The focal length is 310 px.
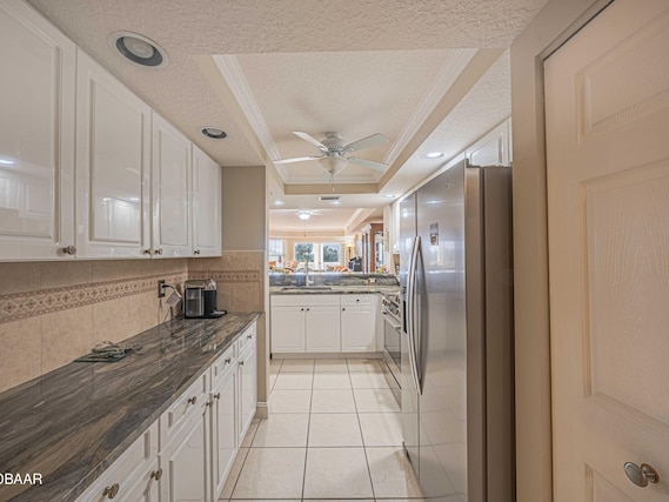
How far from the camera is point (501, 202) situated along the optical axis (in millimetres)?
1264

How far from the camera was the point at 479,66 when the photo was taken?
5.21ft

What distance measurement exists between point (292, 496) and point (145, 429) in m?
1.26

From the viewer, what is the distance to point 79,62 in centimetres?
111

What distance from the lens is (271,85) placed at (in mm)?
1953

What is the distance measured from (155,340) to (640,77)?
2.29 m

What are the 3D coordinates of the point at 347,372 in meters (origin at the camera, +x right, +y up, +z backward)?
(0.15, -1.45, -3.73)

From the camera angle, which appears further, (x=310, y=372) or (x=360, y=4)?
(x=310, y=372)

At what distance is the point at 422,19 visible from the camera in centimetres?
110

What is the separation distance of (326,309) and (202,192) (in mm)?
2348

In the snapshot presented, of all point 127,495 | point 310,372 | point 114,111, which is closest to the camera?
point 127,495

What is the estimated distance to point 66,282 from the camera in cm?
142

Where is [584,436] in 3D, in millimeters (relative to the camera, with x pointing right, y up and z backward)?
(730, -544, -940)

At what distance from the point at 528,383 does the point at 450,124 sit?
5.29 ft

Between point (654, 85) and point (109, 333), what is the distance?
2.36m

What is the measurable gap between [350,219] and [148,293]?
7.71m

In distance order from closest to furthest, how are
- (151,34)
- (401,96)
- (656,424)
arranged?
(656,424) → (151,34) → (401,96)

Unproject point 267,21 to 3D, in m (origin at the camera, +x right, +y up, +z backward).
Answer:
(-0.24, 0.80, -1.08)

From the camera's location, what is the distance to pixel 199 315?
8.00ft

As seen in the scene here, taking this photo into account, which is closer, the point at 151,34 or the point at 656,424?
the point at 656,424

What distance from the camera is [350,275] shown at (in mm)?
4860

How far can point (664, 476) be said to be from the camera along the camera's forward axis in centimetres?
72

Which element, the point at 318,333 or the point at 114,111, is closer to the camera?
the point at 114,111
